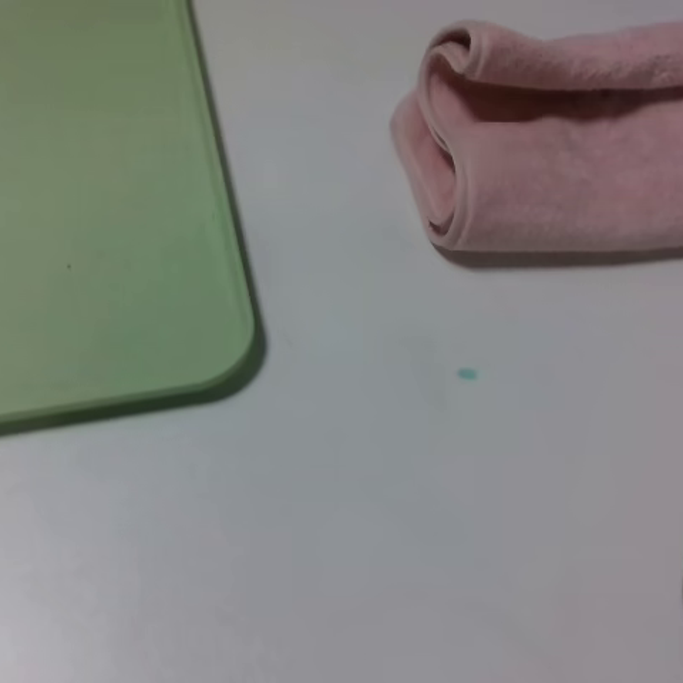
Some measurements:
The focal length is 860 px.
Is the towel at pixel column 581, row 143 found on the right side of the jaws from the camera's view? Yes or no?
Yes.
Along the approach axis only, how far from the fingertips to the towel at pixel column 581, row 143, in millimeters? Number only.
296
